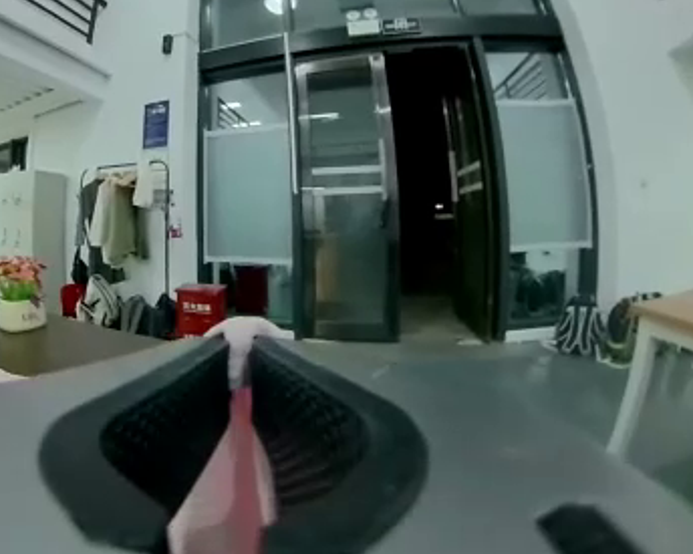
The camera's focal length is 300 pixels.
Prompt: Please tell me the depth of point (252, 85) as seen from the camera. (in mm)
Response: 2347 mm.

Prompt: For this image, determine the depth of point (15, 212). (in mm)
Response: 1823 mm.

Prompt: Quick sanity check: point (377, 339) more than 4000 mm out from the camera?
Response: No.

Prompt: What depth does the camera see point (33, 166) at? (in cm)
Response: 215.9 cm.

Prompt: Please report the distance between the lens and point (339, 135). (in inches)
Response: 93.8 in.

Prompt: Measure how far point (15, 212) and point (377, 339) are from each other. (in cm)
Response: 373.5 cm.

